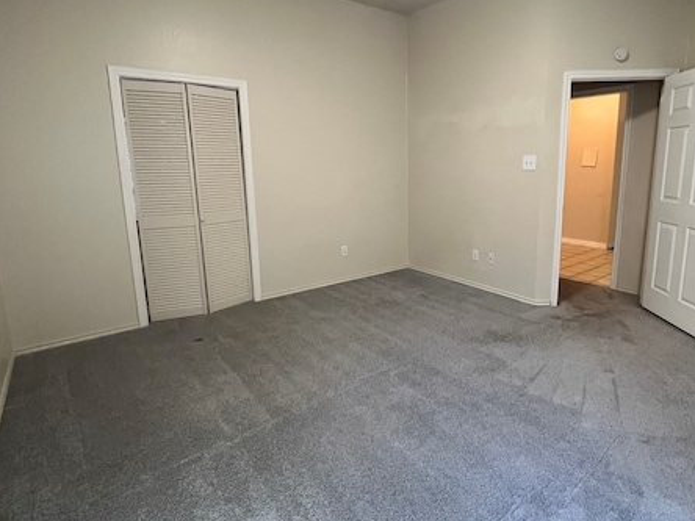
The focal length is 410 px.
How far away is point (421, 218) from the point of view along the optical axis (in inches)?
188

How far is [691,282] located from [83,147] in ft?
14.8

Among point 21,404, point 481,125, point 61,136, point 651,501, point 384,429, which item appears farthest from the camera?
point 481,125

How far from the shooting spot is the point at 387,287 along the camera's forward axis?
4376mm

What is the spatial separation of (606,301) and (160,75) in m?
4.26

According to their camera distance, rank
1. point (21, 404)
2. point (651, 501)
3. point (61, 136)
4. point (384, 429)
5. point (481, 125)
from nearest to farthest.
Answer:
point (651, 501) → point (384, 429) → point (21, 404) → point (61, 136) → point (481, 125)

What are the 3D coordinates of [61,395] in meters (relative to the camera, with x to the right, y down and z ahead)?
(-1.62, 0.77, 2.69)

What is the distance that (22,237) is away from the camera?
10.2 feet

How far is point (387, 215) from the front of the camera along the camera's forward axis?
15.8ft

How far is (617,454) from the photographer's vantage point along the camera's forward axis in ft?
5.85

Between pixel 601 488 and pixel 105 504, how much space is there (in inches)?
78.1

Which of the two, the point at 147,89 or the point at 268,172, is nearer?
the point at 147,89

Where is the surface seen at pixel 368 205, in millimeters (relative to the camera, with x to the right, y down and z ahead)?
(273, -634, 4645)

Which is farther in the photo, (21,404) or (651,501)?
(21,404)

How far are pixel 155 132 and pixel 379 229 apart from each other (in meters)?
2.44

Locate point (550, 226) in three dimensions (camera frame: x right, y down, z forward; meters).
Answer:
(1.80, -0.31, 3.42)

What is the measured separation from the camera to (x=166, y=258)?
3636 mm

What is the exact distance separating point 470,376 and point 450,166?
2.48 metres

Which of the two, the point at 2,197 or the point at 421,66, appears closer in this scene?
the point at 2,197

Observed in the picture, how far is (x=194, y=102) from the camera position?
3.48 metres

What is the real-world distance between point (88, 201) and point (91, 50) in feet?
3.47

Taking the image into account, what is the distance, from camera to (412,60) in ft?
14.7

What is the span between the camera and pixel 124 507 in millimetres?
1804
